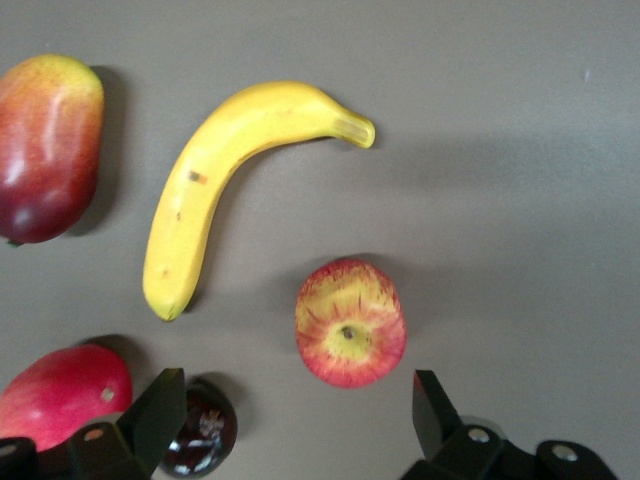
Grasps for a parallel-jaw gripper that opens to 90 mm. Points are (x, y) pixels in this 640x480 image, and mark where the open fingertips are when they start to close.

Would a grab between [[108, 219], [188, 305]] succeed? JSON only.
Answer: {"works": false, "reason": "off_balance"}

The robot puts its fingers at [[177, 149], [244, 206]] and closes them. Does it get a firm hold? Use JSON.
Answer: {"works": true}

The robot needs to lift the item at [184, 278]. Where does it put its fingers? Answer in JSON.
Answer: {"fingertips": [[185, 138], [245, 205]]}

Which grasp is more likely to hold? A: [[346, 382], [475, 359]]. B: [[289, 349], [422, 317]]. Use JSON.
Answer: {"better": "B", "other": "slips"}

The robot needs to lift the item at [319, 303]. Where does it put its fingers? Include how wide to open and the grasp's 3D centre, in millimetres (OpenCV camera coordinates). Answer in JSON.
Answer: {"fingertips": [[282, 316], [418, 318]], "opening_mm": 86, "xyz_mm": [17, 46, 245]}

